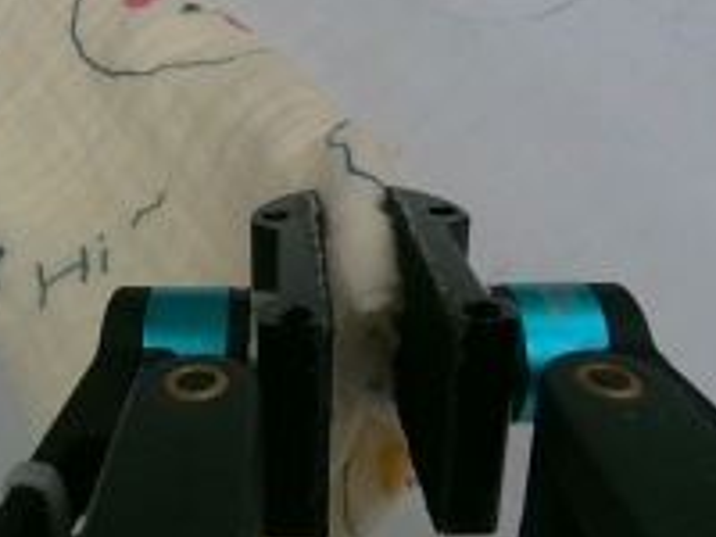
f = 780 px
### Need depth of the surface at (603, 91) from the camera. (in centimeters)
17.4 cm

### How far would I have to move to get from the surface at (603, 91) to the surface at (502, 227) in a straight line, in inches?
1.6 in

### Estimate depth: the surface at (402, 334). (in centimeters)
9.4 cm

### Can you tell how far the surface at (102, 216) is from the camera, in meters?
0.137 m

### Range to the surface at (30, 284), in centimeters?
13.5 cm

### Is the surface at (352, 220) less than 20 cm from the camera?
yes

